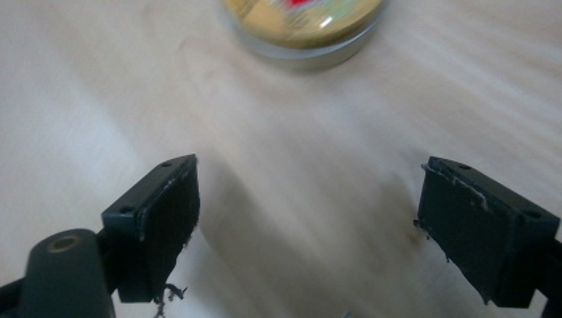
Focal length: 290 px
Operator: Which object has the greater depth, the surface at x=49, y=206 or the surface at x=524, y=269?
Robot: the surface at x=49, y=206
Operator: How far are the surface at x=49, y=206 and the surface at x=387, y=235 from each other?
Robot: about 12.9 centimeters
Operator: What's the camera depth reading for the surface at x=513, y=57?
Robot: about 11.9 centimeters
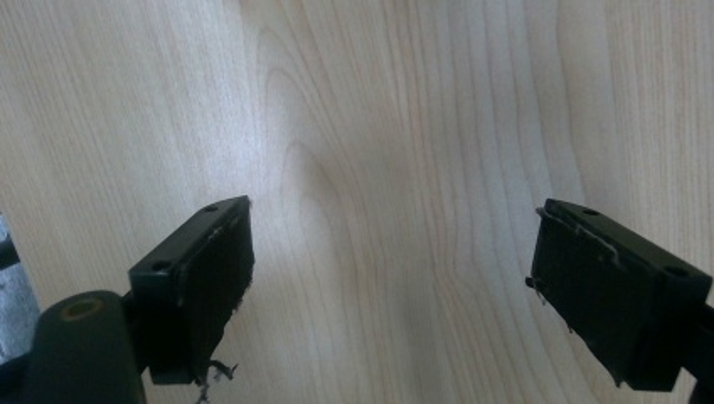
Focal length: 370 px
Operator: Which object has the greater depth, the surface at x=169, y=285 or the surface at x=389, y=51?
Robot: the surface at x=389, y=51
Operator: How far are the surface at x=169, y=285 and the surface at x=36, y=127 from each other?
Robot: about 13.3 centimeters
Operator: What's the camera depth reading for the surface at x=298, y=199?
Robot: about 15.1 centimeters
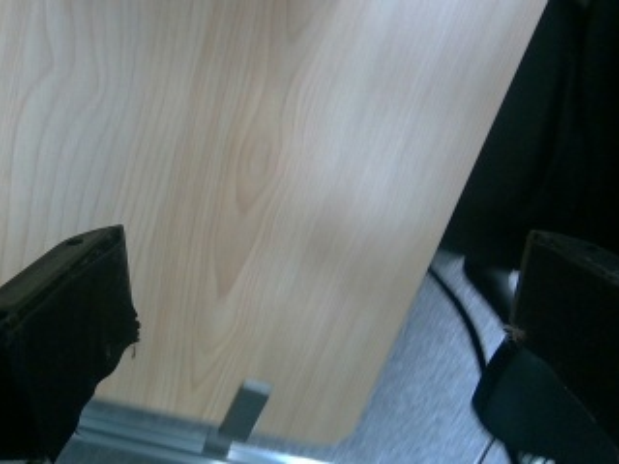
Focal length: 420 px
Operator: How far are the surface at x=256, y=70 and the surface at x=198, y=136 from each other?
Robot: about 4.8 centimeters
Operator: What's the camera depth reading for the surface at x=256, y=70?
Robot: about 22.7 centimeters
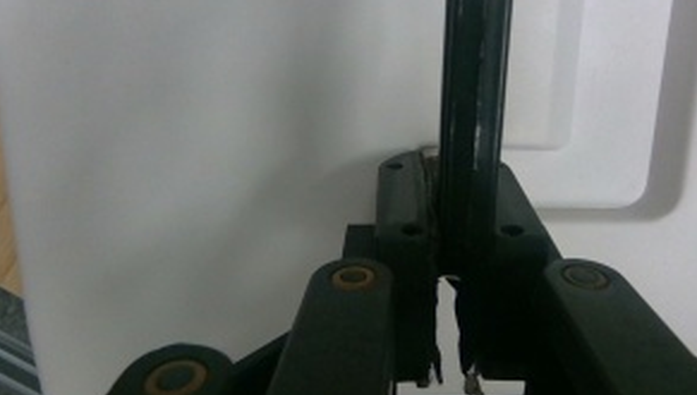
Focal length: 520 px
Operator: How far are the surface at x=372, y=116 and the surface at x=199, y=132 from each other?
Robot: about 3.6 centimeters
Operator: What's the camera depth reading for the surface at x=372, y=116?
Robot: about 10.9 centimeters
